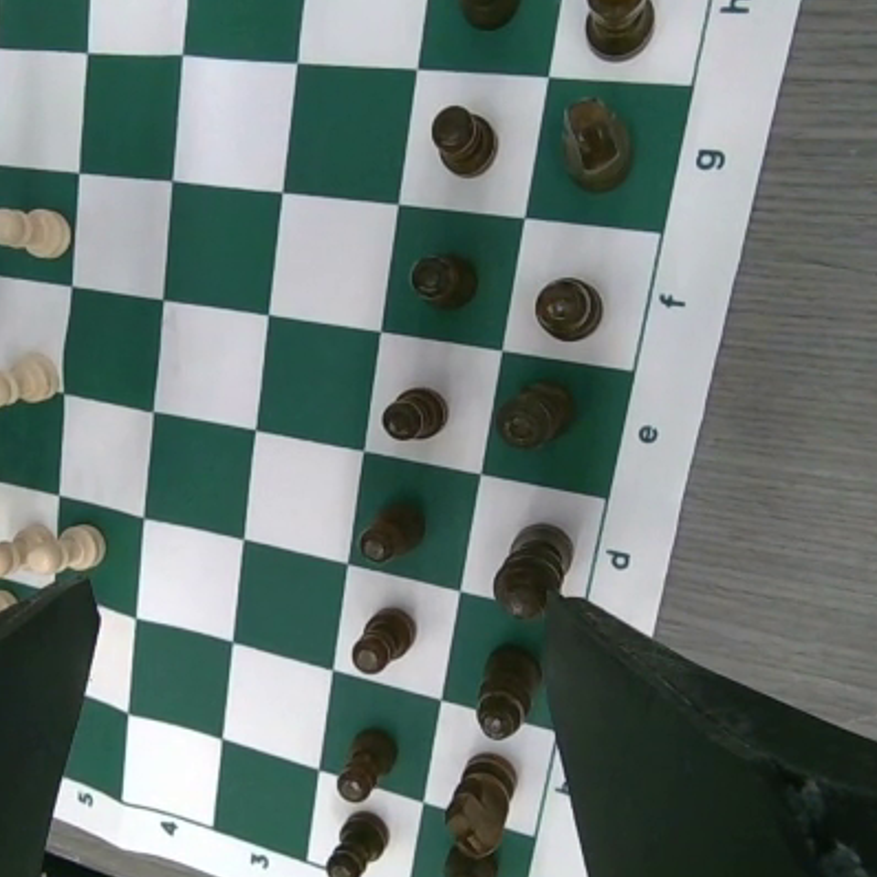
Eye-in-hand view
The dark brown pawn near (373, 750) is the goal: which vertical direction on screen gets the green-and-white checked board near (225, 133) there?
Down
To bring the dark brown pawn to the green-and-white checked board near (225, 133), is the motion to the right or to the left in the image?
Left
